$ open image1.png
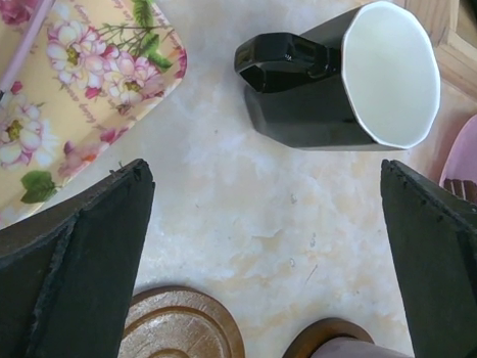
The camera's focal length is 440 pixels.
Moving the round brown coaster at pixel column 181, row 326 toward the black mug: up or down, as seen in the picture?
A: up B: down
A
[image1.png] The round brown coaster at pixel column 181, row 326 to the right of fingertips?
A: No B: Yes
A
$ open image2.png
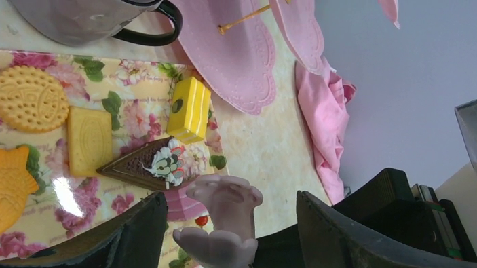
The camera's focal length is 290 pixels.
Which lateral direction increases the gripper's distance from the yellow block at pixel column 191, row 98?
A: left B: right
B
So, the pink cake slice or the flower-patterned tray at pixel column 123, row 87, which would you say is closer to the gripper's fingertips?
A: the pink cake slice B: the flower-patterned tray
A
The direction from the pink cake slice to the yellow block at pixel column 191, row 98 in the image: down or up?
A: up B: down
A
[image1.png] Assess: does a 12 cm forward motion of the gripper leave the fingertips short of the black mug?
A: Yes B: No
B
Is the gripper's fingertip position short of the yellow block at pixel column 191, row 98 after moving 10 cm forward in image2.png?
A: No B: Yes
B
